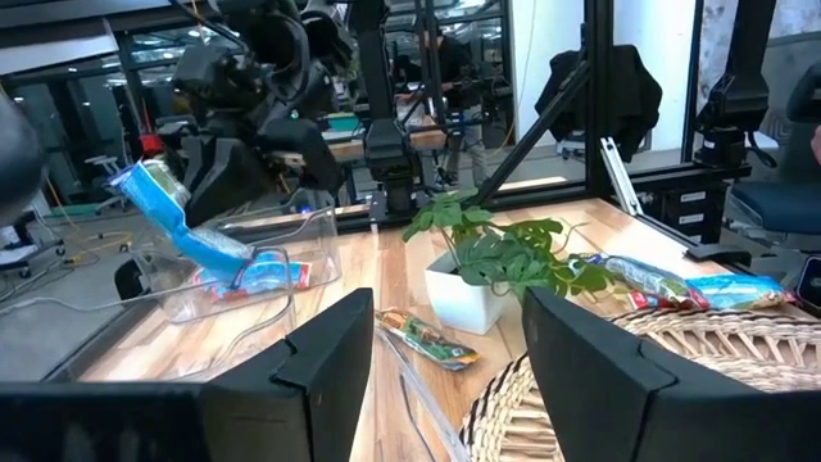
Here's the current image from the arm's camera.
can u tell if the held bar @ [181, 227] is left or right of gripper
To grasp the held bar @ [181, 227], the jaws have to slide left.
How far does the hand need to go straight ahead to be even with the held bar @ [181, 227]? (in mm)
For the fingertips to be even with the held bar @ [181, 227], the arm must advance 206 mm.
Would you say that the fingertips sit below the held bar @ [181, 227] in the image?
Yes.
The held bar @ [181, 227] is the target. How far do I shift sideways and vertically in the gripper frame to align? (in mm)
The in-plane displacement from the gripper axis to the held bar @ [181, 227] amounts to 192 mm to the left and 49 mm down.
